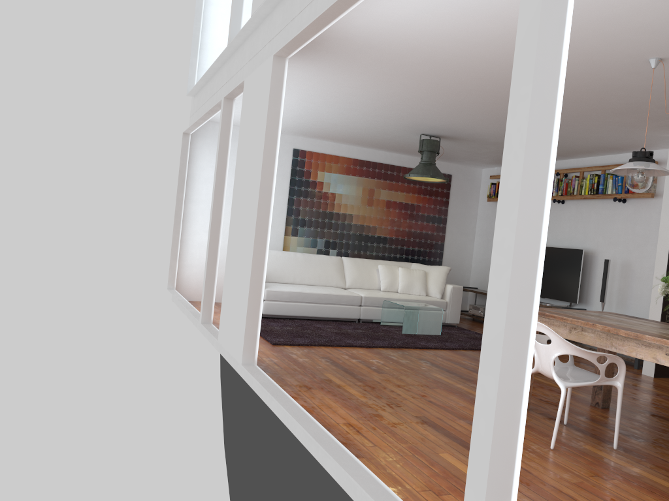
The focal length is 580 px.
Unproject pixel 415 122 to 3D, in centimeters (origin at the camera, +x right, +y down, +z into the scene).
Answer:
(93, -148, 667)

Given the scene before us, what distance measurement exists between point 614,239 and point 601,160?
1.06m

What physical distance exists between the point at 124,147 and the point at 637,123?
6.95m

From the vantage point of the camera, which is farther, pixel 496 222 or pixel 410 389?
pixel 410 389

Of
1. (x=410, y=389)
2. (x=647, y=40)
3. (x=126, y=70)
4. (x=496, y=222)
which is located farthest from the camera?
(x=126, y=70)

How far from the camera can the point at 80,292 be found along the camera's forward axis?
827 centimetres

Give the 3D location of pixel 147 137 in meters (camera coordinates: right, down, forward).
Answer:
(-2.92, -1.76, 9.04)

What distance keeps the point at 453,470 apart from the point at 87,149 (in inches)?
295

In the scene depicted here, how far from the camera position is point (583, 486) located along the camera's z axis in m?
2.85

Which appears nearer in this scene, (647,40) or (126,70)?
(647,40)

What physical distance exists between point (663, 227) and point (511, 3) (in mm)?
3846

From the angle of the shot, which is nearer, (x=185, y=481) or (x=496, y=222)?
(x=496, y=222)

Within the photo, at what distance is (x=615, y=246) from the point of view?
283 inches

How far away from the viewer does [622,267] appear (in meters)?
7.07

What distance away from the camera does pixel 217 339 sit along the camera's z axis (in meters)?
4.68

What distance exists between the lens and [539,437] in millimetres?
3560

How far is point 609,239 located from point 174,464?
6.45 metres

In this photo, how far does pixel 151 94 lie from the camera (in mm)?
8952

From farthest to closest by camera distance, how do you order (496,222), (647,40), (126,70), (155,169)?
(155,169)
(126,70)
(647,40)
(496,222)

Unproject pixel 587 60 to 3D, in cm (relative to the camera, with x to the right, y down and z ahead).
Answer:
(177, -133, 405)

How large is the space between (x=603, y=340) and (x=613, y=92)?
229 cm

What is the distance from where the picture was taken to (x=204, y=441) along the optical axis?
830 centimetres

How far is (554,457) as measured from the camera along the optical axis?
3225mm
